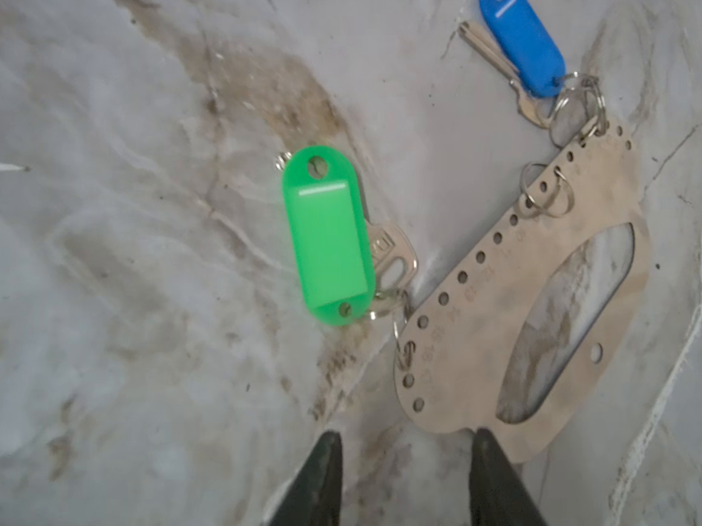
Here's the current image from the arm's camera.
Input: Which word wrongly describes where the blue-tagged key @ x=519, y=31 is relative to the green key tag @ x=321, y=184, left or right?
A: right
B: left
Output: B
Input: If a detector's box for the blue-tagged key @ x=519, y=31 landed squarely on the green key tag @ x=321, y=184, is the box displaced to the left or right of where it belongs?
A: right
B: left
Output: B
